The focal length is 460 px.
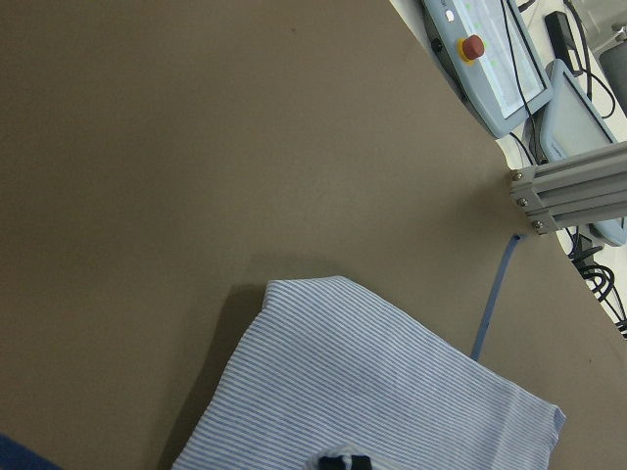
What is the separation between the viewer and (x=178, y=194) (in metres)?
0.243

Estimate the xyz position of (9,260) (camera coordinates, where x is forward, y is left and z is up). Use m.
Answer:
(0.192, 0.129, -0.010)

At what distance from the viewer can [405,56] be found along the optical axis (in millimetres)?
390

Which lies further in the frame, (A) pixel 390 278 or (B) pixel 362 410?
(A) pixel 390 278

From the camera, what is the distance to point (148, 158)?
23.7 centimetres

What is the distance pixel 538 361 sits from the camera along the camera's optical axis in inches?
17.08

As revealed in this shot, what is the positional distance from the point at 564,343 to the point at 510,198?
6.48 inches

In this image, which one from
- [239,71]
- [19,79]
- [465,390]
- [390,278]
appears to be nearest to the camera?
[19,79]

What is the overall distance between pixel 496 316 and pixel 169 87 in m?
0.323

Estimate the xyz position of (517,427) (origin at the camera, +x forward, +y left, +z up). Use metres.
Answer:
(0.386, -0.173, -0.162)

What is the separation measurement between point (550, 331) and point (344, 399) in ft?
0.929

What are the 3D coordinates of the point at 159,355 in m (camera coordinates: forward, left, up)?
(0.221, 0.075, -0.057)

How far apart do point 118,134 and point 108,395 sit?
0.125 meters

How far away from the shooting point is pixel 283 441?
24.8cm

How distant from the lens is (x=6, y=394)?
0.598 feet

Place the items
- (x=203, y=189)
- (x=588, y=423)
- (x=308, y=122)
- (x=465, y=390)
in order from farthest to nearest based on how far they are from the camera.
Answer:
(x=588, y=423), (x=465, y=390), (x=308, y=122), (x=203, y=189)

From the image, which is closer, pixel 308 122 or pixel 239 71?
pixel 239 71

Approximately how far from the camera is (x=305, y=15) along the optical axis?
1.069 feet

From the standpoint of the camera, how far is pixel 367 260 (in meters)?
0.318

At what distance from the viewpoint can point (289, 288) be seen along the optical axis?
0.265m

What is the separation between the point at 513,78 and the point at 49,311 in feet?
2.222

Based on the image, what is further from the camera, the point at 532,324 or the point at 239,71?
the point at 532,324

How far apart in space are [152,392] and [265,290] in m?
0.080
